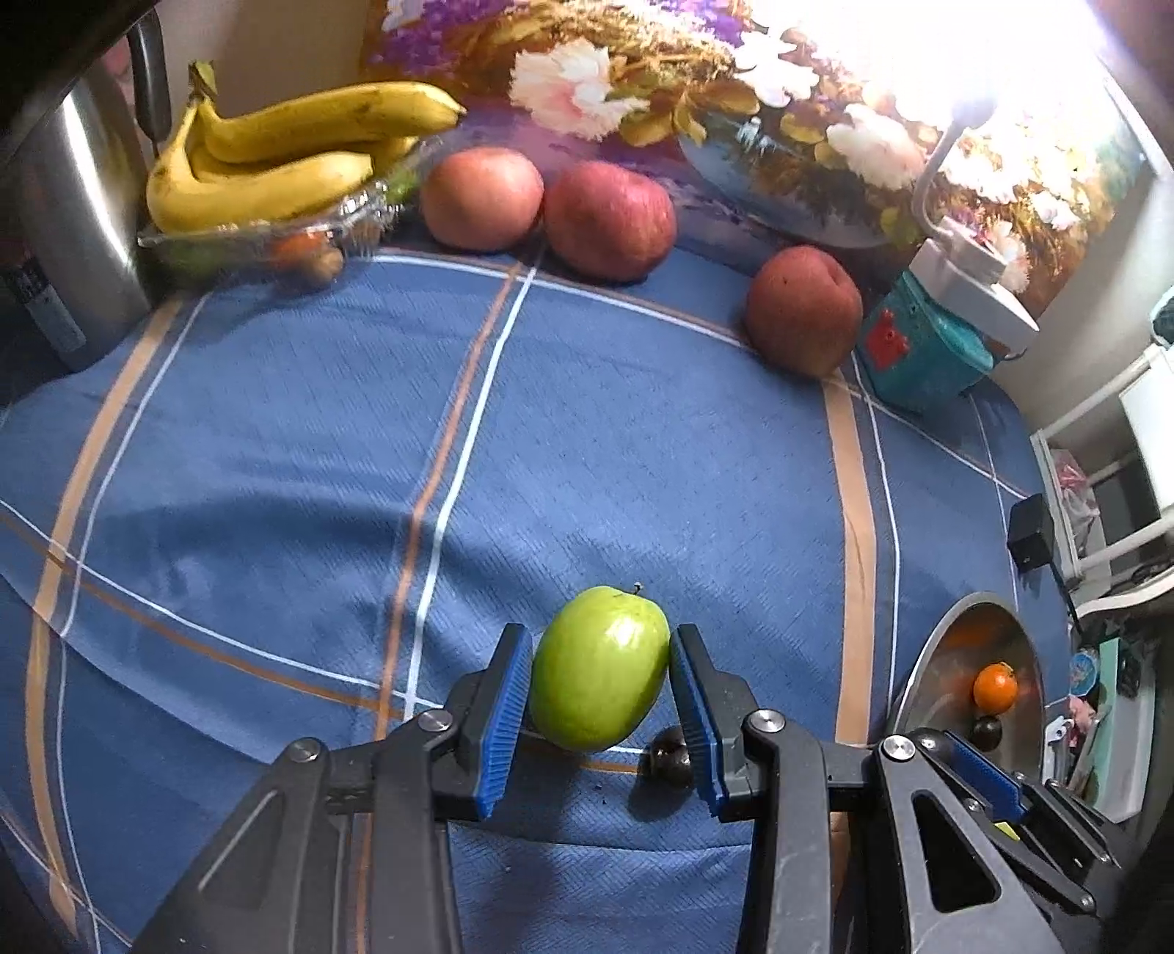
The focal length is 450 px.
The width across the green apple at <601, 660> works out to 36mm.
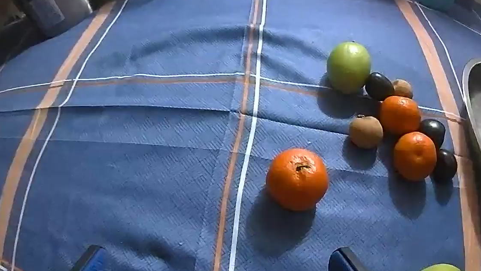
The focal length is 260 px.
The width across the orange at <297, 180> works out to 39mm.
